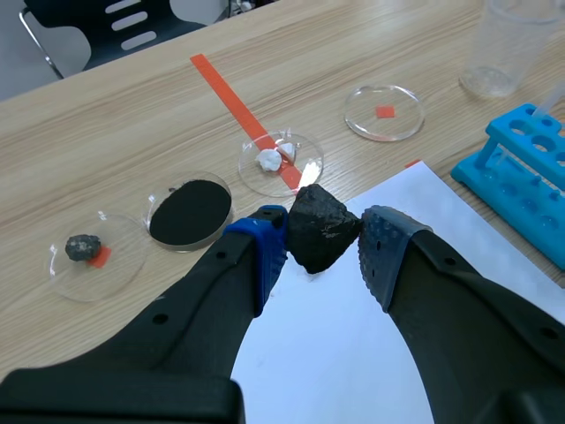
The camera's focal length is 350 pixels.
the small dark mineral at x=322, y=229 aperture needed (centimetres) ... 2.6
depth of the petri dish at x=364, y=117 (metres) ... 0.406
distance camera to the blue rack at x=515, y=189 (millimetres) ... 324
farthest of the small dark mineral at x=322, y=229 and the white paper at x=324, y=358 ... white paper
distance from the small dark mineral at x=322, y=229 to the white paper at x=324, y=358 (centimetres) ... 17.3
